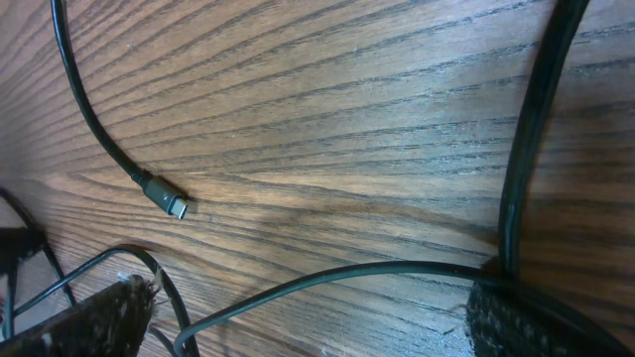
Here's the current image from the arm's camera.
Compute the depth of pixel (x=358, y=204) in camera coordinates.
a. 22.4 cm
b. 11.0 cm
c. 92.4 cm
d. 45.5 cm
b.
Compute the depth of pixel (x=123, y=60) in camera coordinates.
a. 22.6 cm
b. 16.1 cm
b.
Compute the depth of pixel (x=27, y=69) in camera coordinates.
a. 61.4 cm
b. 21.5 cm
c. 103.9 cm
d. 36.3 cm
b.
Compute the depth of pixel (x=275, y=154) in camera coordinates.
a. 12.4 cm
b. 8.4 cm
a.
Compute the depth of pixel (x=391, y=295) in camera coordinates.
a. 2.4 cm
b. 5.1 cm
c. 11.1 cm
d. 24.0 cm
c.
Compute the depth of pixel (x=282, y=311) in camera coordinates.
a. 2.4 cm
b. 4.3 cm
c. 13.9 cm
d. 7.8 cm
c.
